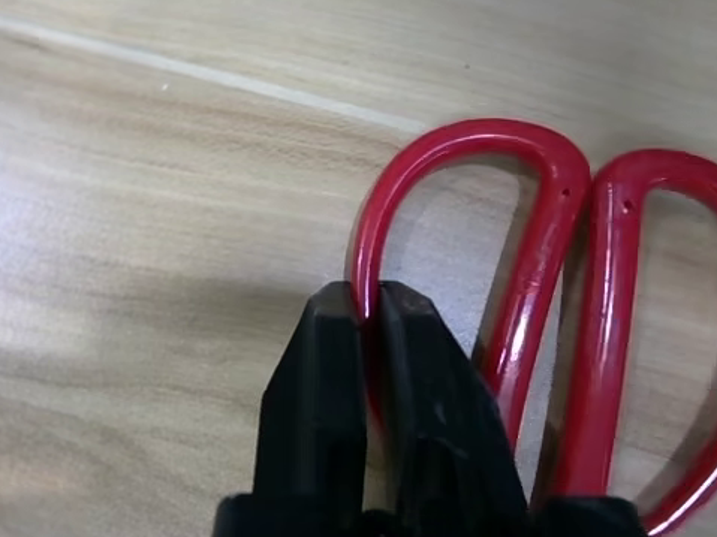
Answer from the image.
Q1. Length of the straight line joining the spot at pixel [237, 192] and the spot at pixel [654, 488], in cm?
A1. ~10.7 centimetres

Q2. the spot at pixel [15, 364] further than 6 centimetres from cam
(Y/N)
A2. Y

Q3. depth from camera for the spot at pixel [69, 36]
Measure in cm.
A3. ~13.0 centimetres

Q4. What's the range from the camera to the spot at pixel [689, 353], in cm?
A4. ~12.8 centimetres

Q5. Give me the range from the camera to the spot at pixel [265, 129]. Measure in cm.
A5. ~13.0 centimetres

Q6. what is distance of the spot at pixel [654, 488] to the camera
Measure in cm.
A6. ~12.3 centimetres

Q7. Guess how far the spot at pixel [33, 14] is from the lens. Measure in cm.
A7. ~13.1 centimetres

